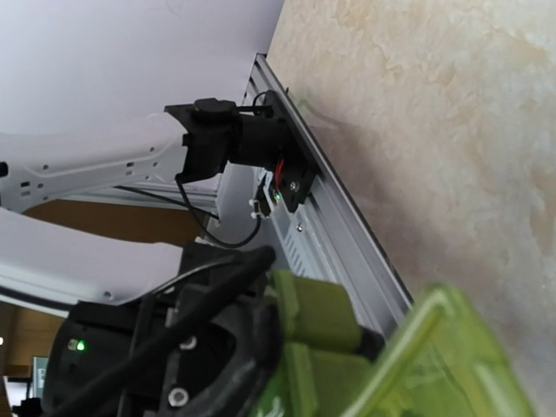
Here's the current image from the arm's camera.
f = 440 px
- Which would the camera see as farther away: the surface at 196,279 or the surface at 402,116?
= surface at 402,116
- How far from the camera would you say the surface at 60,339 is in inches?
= 9.4
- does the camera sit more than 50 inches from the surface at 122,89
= Nope.
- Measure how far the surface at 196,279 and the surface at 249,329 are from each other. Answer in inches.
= 7.4
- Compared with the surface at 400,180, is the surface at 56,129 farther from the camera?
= Yep.
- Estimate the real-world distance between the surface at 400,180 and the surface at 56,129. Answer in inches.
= 23.8
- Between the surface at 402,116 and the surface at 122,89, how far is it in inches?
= 19.7
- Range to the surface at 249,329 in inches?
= 4.5
